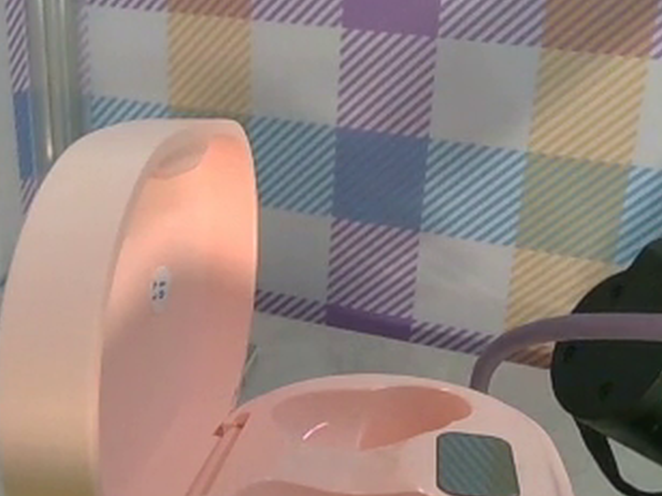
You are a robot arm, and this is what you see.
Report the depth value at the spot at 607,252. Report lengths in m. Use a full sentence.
The estimated depth of the spot at 607,252 from the camera is 0.727 m.
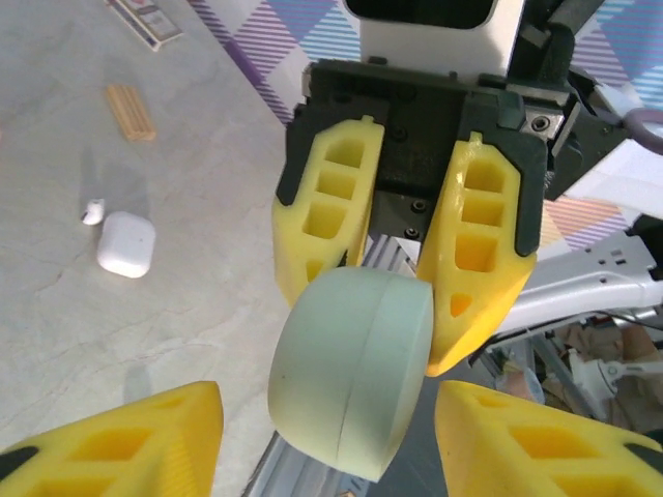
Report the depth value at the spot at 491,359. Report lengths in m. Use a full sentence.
The estimated depth of the spot at 491,359 from the camera is 0.874 m.
